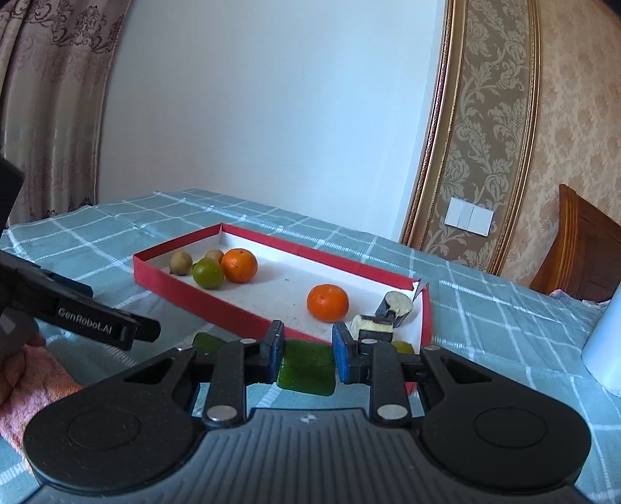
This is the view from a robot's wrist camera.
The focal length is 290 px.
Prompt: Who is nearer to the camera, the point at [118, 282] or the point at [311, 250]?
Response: point at [118, 282]

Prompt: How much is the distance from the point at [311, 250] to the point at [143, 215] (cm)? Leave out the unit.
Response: 35.8

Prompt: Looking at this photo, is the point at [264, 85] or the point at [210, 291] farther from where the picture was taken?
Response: point at [264, 85]

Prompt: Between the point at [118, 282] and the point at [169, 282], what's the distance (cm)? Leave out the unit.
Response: 8.5

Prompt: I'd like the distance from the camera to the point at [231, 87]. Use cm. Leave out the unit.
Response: 85.2

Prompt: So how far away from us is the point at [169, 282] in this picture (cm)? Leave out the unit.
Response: 26.9

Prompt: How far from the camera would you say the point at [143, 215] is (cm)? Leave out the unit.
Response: 51.4

